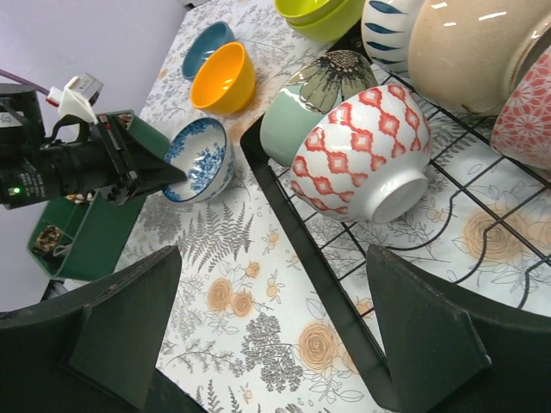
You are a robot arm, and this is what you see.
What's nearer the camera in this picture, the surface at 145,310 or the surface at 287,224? The surface at 145,310
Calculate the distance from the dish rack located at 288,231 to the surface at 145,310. About 19 cm
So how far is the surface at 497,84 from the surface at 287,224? About 18 cm
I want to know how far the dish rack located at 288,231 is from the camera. About 29 cm
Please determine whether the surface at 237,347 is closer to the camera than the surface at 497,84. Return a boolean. False
